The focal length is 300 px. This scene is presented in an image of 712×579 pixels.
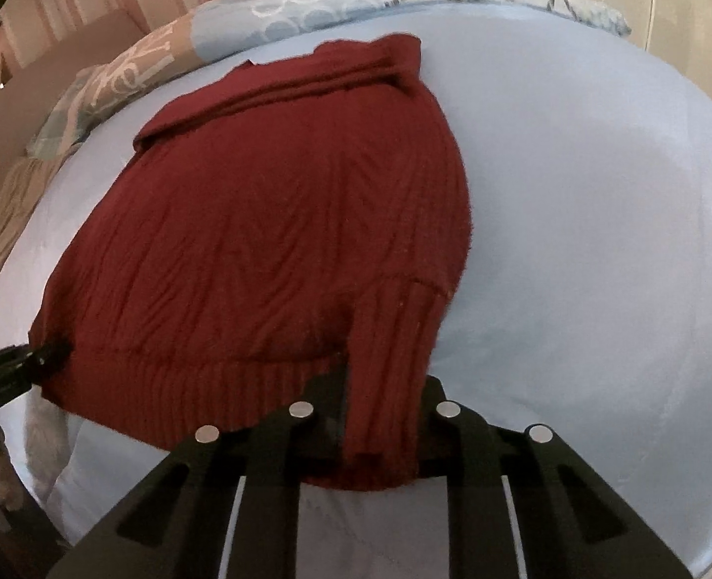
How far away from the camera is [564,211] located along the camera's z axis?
0.523 feet

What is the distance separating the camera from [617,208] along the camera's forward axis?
0.152 m

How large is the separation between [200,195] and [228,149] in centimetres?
6.4

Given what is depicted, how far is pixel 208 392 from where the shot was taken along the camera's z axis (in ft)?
0.407

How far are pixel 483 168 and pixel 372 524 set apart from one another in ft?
0.726

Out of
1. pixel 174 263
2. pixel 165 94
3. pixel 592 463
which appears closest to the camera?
pixel 592 463

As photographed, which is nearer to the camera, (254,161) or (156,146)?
(254,161)

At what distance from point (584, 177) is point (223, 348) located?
0.261 metres

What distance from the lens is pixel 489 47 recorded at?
12.58 inches

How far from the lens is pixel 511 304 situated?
140mm

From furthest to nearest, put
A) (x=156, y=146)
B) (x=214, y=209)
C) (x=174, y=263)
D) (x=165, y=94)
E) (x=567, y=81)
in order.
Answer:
(x=165, y=94), (x=156, y=146), (x=567, y=81), (x=214, y=209), (x=174, y=263)

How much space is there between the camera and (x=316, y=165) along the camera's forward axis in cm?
19.8

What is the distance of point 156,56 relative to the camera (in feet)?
1.745

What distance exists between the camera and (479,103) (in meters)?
0.236

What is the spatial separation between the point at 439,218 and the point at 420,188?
0.082 feet

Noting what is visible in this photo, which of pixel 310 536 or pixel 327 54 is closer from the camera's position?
pixel 310 536

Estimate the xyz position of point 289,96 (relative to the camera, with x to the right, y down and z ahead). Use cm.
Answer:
(-7.6, -21.0, 28.2)

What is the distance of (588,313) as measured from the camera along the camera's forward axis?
0.415ft

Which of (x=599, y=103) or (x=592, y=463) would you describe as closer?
(x=592, y=463)

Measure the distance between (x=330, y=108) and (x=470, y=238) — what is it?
18.9 centimetres

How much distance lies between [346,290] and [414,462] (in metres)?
0.079

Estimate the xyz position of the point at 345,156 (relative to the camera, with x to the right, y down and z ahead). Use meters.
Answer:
(-0.008, -0.091, 0.197)

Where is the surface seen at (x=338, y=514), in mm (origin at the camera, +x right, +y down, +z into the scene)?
(-9, 100, 109)
